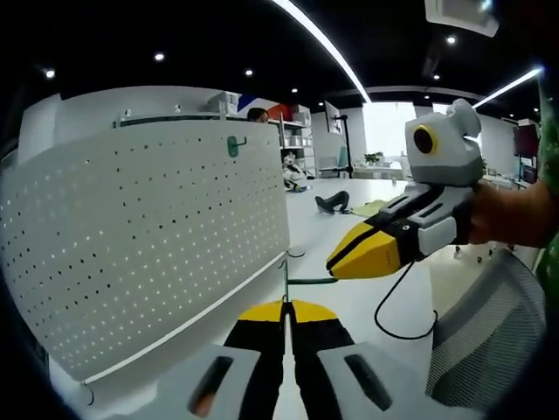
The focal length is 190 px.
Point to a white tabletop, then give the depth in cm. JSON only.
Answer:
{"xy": [367, 302], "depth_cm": 31.0}

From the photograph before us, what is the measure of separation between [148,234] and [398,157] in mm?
5850

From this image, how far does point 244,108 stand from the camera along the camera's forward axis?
11.326 feet

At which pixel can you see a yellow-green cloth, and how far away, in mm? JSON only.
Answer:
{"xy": [371, 208], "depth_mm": 822}

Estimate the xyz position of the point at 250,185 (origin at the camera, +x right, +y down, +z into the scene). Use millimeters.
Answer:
(-76, -66, 408)

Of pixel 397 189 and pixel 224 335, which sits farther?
pixel 397 189

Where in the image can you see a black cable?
[378,325]

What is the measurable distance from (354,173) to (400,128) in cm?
298.9

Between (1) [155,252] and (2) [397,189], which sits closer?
(1) [155,252]

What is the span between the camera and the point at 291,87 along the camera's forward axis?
383.8 cm

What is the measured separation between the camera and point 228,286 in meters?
0.376

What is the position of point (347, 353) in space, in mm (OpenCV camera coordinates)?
(22, 49, 49)

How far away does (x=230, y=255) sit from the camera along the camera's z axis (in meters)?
0.376

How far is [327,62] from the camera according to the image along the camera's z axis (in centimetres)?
269.8

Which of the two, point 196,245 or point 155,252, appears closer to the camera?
point 155,252

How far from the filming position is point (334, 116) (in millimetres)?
1884

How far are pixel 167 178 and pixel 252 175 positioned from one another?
0.661ft

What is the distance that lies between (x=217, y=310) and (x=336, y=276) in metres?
0.317

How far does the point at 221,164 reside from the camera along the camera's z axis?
33.7cm

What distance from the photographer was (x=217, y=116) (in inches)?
91.27
